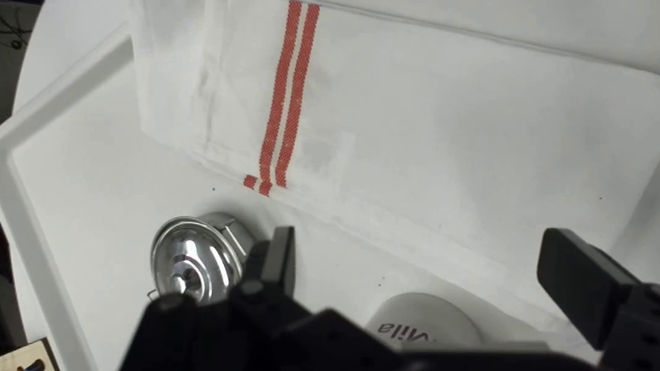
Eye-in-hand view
[request] depth of pixel x=382, y=203
1) 168 millimetres
2) 312 millimetres
[reply] 2)
[request] How much farther than pixel x=149, y=144 is pixel x=113, y=312 from the camera?
1) 277 millimetres
2) 80 millimetres
3) 183 millimetres
4) 121 millimetres
[reply] 2)
[request] Say the depth of pixel x=68, y=15.
1) 130 millimetres
2) 449 millimetres
3) 242 millimetres
4) 70 millimetres
[reply] 2)
[request] What's the as-the-crow-flies distance from pixel x=113, y=312 to pixel x=144, y=76?
1) 274 millimetres
2) 176 millimetres
[reply] 1)
[request] What's the camera's distance to pixel x=498, y=105?
1) 181 millimetres
2) 267 millimetres
[reply] 2)
[request] Estimate depth: pixel x=144, y=76.
1) 385 millimetres
2) 759 millimetres
[reply] 1)
[request] Please verify whether the lens is less than 300 millimetres from pixel x=79, y=21.
1) No
2) Yes
[reply] 1)
[request] Give me the direct distance from pixel x=149, y=144 to pixel x=382, y=203.
1) 158 millimetres
2) 236 millimetres
[reply] 2)
